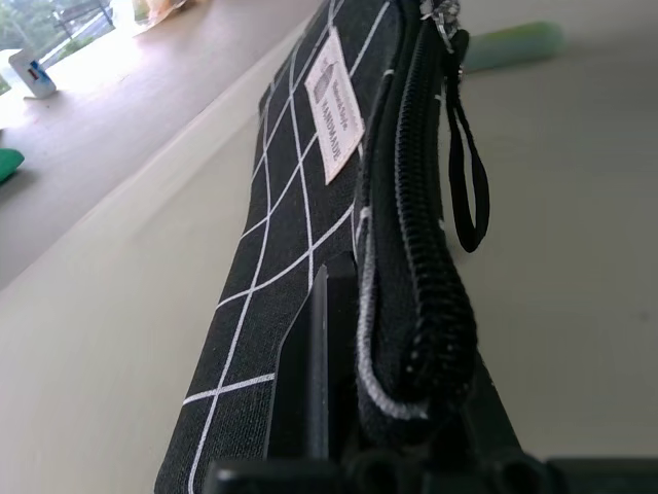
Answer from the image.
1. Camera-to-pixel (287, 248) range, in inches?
5.2 inches, roughly.
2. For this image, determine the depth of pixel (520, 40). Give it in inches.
Close to 7.7 inches.
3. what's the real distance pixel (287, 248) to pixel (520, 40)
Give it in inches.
I'd say 6.4 inches.
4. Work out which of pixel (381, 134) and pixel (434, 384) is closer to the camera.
Pixel (434, 384), I think.
